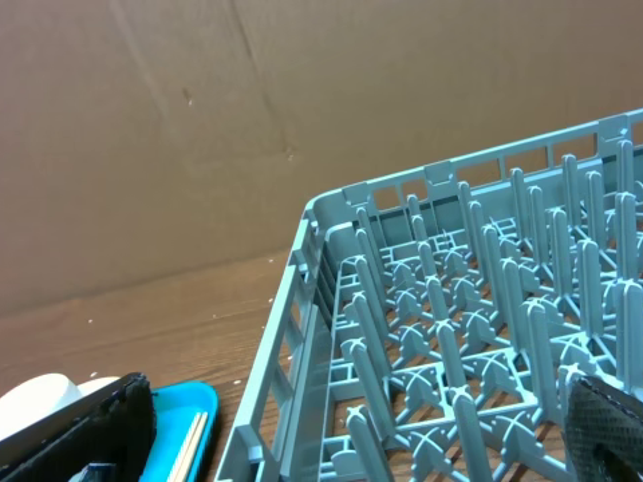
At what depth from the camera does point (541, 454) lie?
0.796 feet

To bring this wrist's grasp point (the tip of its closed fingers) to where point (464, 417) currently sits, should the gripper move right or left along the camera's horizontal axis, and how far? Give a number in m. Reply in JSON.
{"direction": "right", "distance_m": 0.062}

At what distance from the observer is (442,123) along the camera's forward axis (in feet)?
1.827

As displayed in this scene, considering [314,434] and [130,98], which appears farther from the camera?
[130,98]

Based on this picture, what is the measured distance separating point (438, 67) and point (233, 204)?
13.36 inches

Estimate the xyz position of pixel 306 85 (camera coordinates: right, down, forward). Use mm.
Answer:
(-18, -200, 558)

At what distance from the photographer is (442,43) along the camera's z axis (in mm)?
514

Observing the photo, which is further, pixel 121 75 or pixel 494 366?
pixel 121 75

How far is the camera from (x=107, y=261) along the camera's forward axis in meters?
0.727

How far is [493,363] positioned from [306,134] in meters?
0.392

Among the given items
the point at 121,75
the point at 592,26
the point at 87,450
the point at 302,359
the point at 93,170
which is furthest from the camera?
the point at 93,170

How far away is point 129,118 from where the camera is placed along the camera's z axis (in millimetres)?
607

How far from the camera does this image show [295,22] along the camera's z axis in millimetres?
526

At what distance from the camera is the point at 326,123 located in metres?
0.578

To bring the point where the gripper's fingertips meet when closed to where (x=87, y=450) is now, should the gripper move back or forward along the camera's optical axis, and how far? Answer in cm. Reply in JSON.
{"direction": "back", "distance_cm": 1.8}

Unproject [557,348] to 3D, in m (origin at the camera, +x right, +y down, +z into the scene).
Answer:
(0.176, 0.080, 0.308)

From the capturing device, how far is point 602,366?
11.43 inches

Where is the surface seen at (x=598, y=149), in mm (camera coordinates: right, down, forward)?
(298, -99, 441)

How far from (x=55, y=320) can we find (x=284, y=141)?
0.464 meters

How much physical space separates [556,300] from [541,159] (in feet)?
0.631

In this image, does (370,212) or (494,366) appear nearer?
(494,366)

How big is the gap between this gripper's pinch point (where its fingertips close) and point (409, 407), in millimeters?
234

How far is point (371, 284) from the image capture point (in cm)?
37.2

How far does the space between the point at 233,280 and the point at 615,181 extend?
49.4 cm

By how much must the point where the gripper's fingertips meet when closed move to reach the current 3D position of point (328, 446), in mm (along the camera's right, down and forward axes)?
(-2, 109, 208)

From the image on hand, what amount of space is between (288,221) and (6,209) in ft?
1.433

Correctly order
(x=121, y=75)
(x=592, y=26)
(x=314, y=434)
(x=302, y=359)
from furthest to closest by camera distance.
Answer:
(x=121, y=75) > (x=592, y=26) > (x=302, y=359) > (x=314, y=434)
